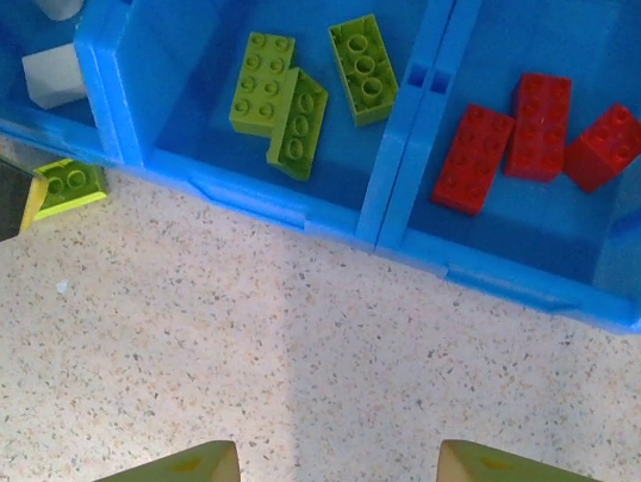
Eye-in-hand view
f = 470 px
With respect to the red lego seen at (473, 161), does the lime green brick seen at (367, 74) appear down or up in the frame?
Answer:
up
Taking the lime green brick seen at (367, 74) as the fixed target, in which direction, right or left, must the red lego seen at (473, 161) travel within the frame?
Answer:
left
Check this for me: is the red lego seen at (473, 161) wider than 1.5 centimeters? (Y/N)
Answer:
Y
